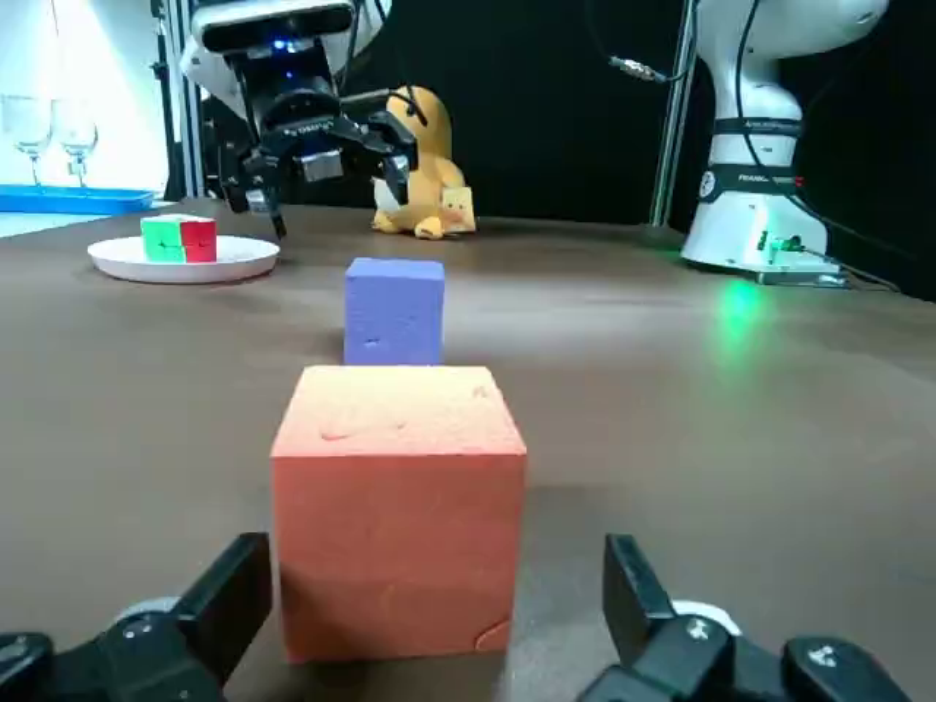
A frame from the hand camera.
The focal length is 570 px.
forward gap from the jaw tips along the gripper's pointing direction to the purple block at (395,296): 19.5 centimeters
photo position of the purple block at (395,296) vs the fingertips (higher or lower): higher
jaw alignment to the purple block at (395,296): left 4.0 centimeters; up 6.4 centimeters
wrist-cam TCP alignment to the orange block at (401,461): left 0.8 centimeters; up 2.9 centimeters
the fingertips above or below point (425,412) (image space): below
